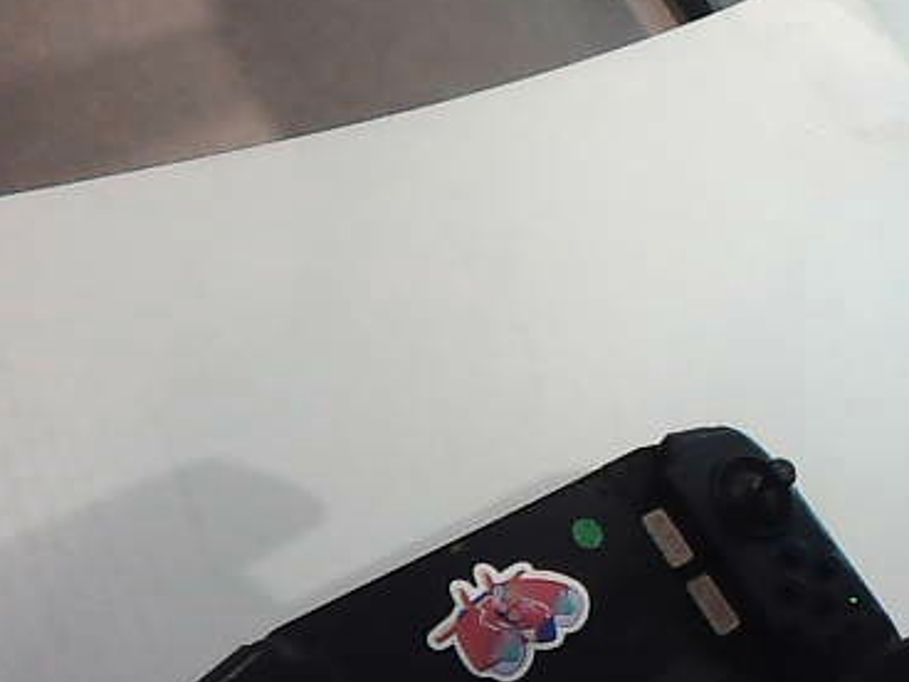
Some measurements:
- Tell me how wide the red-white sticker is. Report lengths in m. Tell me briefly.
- From the image, the width of the red-white sticker is estimated at 0.037m.
